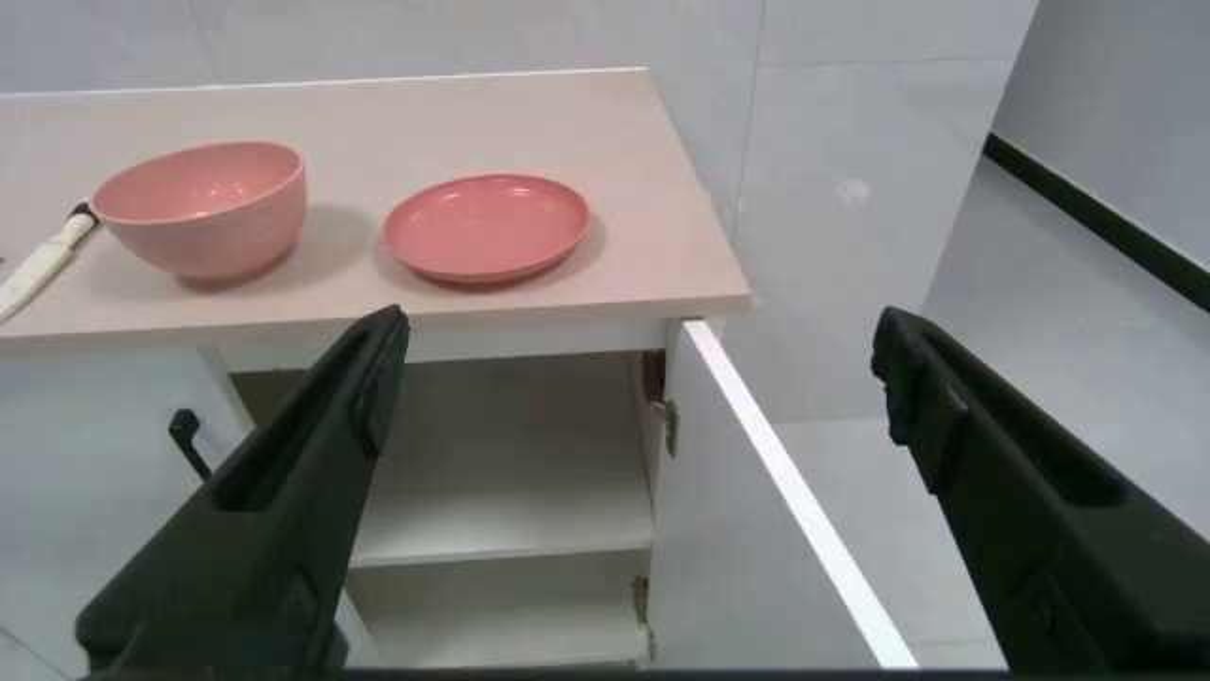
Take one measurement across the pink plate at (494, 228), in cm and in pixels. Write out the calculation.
Actual size ≈ 16.6 cm
Opposite edges: (384, 228), (587, 228)
Size in the image = 587 − 384 = 203 px
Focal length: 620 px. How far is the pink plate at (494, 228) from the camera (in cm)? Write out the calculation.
Depth = focal length × actual size / size in the image = 620 × 16.6 / 203 = 50.7 cm
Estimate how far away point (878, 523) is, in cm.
115.1
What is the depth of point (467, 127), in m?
0.734
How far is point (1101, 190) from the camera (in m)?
1.746
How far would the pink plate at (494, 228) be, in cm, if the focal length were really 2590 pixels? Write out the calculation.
Depth = focal length × actual size / size in the image = 2590 × 16.6 / 203 = 211.8 cm
